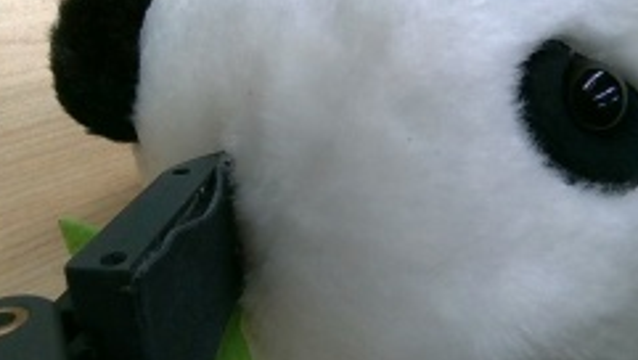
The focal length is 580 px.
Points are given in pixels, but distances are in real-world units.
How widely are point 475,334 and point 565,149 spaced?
2.8 centimetres

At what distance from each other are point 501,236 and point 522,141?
0.01 m

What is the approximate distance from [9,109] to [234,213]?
0.352 feet

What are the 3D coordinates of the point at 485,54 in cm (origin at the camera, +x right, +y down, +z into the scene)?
(2.4, -1.8, 8.0)

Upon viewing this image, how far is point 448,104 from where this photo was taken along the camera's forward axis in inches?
3.18

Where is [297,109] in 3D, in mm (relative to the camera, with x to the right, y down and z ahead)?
(-3, -10, 86)

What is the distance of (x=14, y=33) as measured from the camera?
18.9 cm

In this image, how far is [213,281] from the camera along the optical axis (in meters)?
0.09

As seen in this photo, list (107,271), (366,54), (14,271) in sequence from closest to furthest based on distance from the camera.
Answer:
(107,271)
(366,54)
(14,271)

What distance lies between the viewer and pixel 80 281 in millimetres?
66

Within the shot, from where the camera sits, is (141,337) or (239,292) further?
(239,292)

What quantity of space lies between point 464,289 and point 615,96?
34 mm

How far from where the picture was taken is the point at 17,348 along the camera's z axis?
61 mm

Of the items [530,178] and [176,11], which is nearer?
[530,178]

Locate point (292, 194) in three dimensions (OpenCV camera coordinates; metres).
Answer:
(-0.004, 0.002, 0.088)

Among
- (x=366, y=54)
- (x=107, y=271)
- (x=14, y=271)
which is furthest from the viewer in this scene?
(x=14, y=271)

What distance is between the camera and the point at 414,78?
0.269 feet

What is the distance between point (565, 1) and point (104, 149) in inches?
5.19

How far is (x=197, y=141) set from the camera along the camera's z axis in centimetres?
10.0

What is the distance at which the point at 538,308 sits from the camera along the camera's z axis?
0.245 feet

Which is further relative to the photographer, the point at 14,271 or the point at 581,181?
the point at 14,271

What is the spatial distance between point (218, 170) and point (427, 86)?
3.5 cm

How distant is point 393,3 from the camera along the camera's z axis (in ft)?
0.28
